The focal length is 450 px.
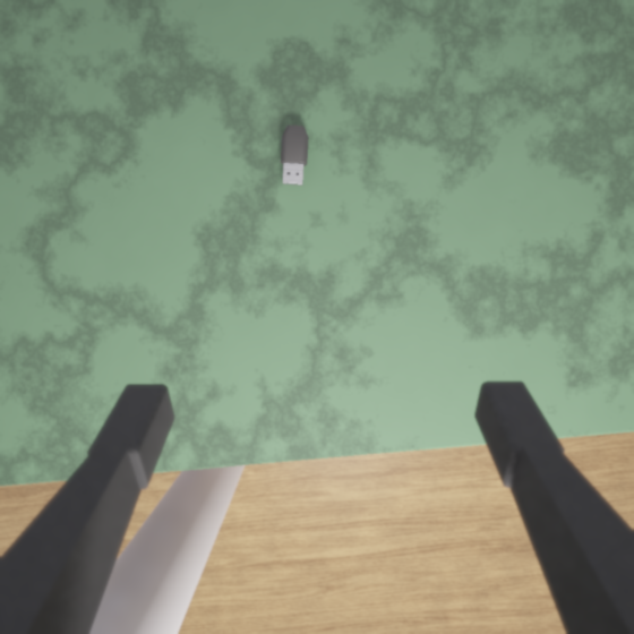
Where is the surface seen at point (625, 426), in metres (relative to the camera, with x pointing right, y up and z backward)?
(0.198, -0.070, -0.289)

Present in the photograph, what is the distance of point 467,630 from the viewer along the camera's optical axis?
94.0 cm

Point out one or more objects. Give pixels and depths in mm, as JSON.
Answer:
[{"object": "USB stick", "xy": [294, 154], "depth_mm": 269}]

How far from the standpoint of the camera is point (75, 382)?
28.6 cm

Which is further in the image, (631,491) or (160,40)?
(631,491)

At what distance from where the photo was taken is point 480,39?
0.897ft

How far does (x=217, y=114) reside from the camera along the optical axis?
0.905 ft

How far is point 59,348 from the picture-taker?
284 mm

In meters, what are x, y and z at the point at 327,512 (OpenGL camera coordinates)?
(0.022, -0.402, -0.924)

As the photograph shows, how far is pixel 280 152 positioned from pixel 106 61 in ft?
0.389

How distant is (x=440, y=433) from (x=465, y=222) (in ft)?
0.442

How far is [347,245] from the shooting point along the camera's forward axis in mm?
281

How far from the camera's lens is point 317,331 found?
28.4 centimetres

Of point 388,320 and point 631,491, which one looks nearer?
point 388,320

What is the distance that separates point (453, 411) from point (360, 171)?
163 millimetres

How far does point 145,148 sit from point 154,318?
0.345ft

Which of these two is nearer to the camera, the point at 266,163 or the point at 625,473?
the point at 266,163

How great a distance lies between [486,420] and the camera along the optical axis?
99 millimetres
